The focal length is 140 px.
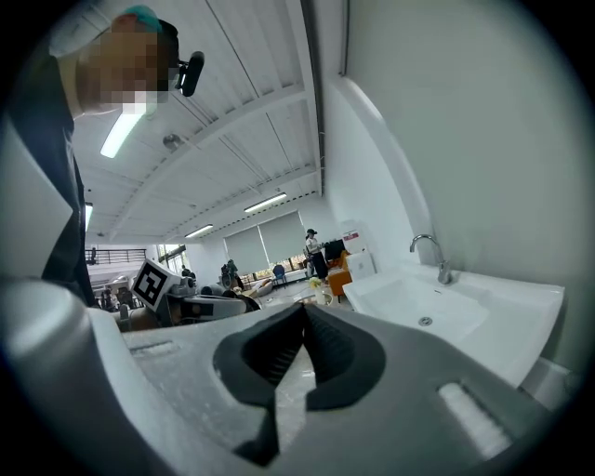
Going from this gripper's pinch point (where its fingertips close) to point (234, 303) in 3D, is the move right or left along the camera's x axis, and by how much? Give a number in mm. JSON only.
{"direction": "left", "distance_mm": 104}

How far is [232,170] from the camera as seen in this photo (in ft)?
8.249

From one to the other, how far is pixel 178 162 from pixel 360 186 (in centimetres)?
241.4

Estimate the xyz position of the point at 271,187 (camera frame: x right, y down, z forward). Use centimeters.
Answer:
(-72.5, -118.3, 341.0)

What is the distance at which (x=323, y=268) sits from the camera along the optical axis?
334.7 centimetres

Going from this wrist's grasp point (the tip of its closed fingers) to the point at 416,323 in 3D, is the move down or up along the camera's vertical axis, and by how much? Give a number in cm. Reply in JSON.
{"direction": "down", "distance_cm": 39.1}

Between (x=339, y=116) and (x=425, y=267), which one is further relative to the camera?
(x=339, y=116)

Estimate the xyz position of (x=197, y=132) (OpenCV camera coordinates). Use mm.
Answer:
(-1354, -1336, 1356)

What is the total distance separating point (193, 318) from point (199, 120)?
6.959ft

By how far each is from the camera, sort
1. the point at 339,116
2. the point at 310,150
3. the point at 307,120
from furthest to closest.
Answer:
1. the point at 310,150
2. the point at 307,120
3. the point at 339,116

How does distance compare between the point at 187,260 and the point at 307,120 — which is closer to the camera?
the point at 307,120

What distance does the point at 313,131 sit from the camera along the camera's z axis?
1.893 metres

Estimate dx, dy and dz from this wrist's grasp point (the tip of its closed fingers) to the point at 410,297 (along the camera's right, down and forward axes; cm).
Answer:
(68.9, 34.5, 59.2)

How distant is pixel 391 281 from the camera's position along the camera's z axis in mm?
829

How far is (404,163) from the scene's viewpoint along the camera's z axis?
2.605 ft

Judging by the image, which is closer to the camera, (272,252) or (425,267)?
(425,267)

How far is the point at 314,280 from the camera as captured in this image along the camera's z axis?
163.2cm

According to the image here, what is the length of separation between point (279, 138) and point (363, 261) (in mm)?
2342

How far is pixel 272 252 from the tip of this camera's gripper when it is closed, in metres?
4.989

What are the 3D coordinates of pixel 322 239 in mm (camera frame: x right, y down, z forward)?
(739, 182, 4790)

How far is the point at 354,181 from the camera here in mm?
1583

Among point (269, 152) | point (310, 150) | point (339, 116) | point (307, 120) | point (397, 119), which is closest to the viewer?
point (397, 119)

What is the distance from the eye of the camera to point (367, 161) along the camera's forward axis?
1.064 metres

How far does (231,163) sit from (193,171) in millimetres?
718

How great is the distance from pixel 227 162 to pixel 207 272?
4073 mm

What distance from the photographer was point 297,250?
16.248ft

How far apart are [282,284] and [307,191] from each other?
11.871ft
